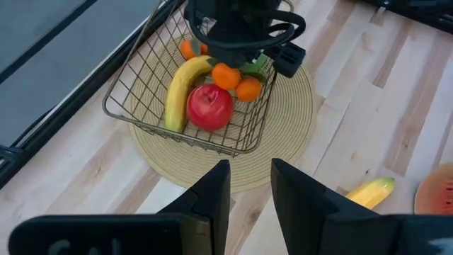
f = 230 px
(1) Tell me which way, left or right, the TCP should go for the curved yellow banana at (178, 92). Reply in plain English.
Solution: left
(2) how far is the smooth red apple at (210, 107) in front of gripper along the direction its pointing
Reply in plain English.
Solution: 26.5 cm ahead.
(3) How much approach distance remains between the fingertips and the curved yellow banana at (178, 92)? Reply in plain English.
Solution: 31.6 cm or so.
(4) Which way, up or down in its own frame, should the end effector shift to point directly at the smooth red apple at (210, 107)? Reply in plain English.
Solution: Go down.
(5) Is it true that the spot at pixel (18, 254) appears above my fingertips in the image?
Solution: No.
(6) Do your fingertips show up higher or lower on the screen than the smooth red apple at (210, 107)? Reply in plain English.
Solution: In the image, the fingertips appear lower than the smooth red apple at (210, 107).
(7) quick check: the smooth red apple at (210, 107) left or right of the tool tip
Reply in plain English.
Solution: Pretty sure it's left.
